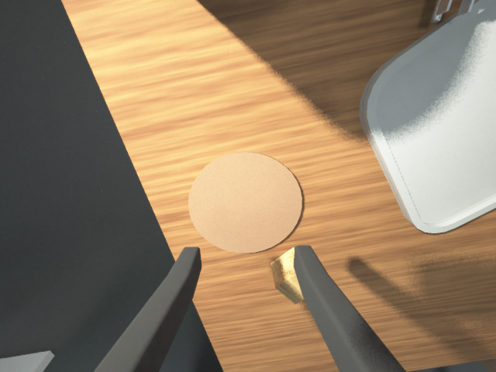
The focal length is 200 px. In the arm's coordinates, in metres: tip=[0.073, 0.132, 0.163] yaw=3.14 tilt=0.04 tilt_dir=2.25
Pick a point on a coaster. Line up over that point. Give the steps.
Coaster: pixel (245, 202)
Going straight down, the gripper lands at: (245, 204)
Gap right in the picture ≈ 0.000 m
Gap up in the picture ≈ 0.002 m
Picture right, in the arm's axes = (cos(yaw), sin(yaw)) = (cos(3.14), sin(3.14)) = (-1.000, 0.002)
Picture up, in the arm's axes = (-sin(yaw), cos(yaw)) = (-0.002, -1.000)
Move = gap right · picture right + gap up · picture up = 0.000 · (-1.000, 0.002) + 0.002 · (-0.002, -1.000) = (0.000, -0.002) m
New position = tip + move = (0.073, 0.132) + (0.000, -0.002) = (0.073, 0.130) m
Length of the move = √(0.000² + (-0.002)²) = 0.002 m
Lined up already (within 0.02 m)? 0.002 < 0.02, so yes
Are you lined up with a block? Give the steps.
Block: pixel (287, 277)
Going straight down, the gripper lands at: (245, 204)
Gap right in the picture ≈ 0.036 m
Gap up in the picture ≈ -0.063 m
Picture right, in the arm's axes = (cos(yaw), sin(yaw)) = (cos(3.14), sin(3.14)) = (-1.000, 0.002)
Picture up, in the arm's axes = (-sin(yaw), cos(yaw)) = (-0.002, -1.000)
Move = gap right · picture right + gap up · picture up = 0.036 · (-1.000, 0.002) + (-0.063) · (-0.002, -1.000) = (-0.036, 0.063) m
New position = tip + move = (0.073, 0.132) + (-0.036, 0.063) = (0.037, 0.195) m
Length of the move = √((-0.036)² + 0.063²) = 0.073 m
Lined up (within 0.02 m)? 0.073 ≥ 0.02, so no
